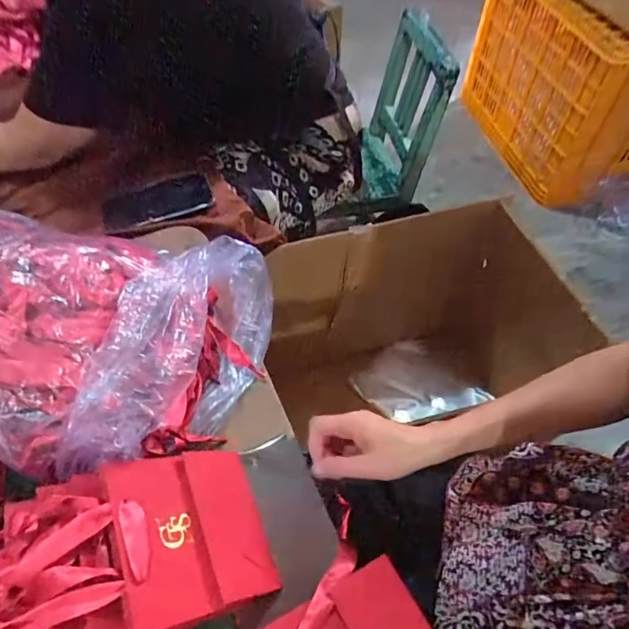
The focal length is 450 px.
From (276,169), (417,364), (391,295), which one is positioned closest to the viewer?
(276,169)

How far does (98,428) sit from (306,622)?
242mm

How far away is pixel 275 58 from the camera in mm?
827

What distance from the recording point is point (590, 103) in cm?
117.5

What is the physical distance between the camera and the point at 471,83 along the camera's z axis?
1621mm

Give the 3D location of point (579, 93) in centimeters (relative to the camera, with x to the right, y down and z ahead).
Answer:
(60.7, -49.7, 115.9)

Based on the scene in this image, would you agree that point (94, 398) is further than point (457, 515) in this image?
No

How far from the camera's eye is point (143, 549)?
327mm

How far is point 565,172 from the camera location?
52.03 inches

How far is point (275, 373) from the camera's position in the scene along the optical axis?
1.043 meters

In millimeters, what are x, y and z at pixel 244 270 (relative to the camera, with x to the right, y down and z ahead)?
(-80, -45, 514)

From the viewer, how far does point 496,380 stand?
1.078 meters

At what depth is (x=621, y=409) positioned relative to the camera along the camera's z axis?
443 mm

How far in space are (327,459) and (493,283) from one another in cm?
63.9

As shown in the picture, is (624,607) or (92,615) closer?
(92,615)

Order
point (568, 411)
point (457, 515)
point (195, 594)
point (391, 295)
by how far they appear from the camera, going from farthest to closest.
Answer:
point (391, 295) > point (457, 515) > point (568, 411) > point (195, 594)

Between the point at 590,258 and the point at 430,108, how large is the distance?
0.632 metres

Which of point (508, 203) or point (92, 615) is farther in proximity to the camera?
point (508, 203)

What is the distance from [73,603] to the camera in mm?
297

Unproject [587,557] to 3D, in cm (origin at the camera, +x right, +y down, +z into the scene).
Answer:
(24.1, 21.6, 38.3)

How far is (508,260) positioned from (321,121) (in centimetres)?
43.0

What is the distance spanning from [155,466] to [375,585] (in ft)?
0.746

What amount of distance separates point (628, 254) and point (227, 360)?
3.936 feet
